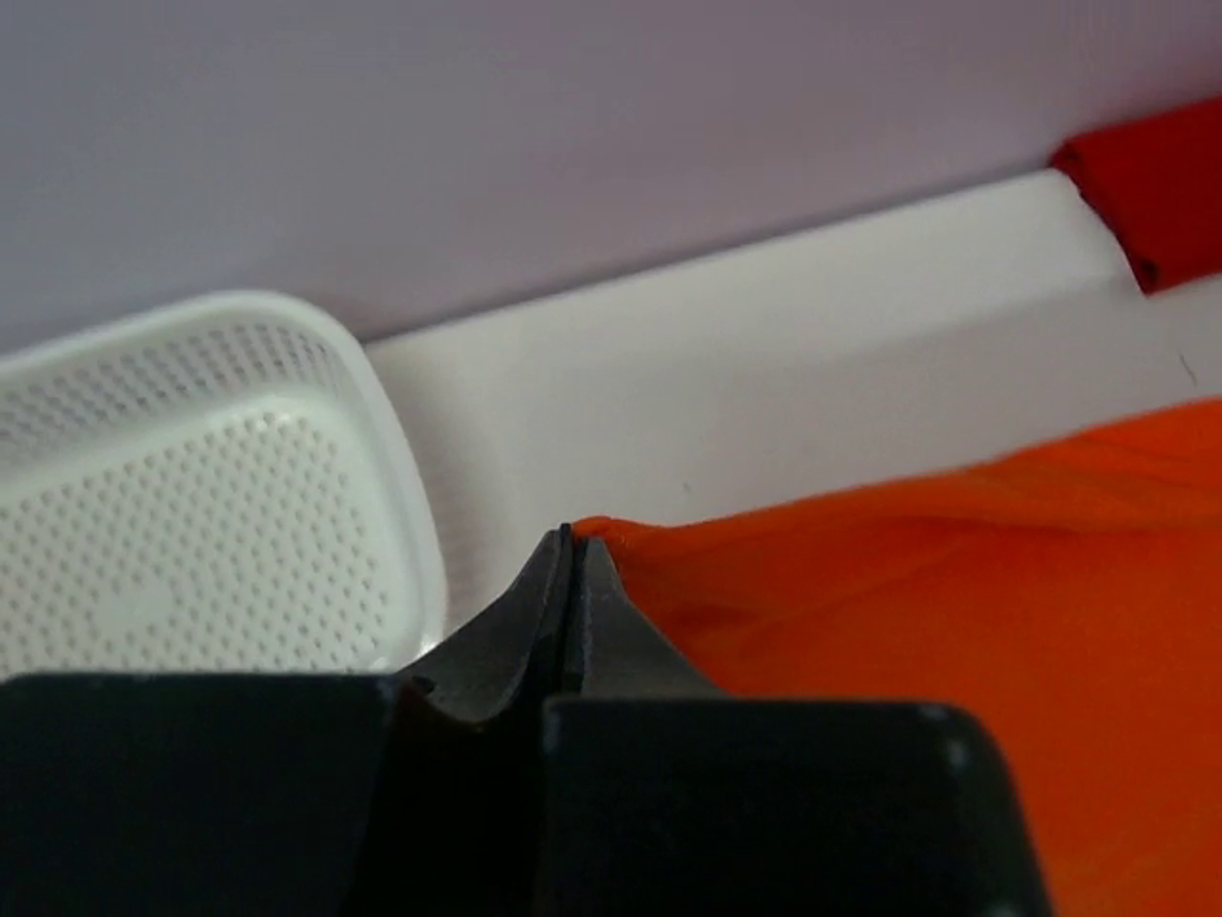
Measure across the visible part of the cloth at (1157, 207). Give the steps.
True size: about 11.8 cm
Edge pixels: (1134, 122), (1177, 282)
Size in the image = sqrt((1177 - 1134)^2 + (282 - 122)^2) = 166 px
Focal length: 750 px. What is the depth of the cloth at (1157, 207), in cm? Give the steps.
Distance = focal length * true size / size in the image = 750 * 11.8 / 166 = 53.3 cm
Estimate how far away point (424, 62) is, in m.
0.28
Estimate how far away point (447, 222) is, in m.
0.38
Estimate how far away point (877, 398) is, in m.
0.49
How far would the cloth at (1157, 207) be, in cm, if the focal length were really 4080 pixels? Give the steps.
Distance = focal length * true size / size in the image = 4080 * 11.8 / 166 = 290.0 cm
